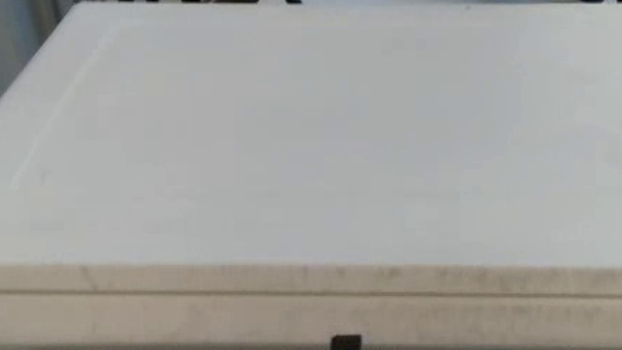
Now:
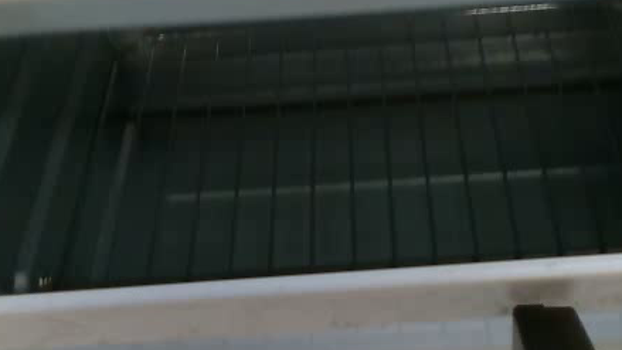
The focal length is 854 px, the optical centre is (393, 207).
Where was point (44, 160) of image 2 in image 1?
out of view
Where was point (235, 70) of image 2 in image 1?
hidden
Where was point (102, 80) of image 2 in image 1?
hidden
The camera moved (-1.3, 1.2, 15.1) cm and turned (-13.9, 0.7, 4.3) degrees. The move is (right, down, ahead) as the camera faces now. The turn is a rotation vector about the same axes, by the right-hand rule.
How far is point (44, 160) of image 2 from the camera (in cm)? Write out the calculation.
Match in image 1: out of view, so can't triangulate
Estimated depth ~ 46.6 cm
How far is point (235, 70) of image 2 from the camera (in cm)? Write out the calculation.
Match in image 1: hidden, so can't triangulate
Estimated depth ~ 60.0 cm
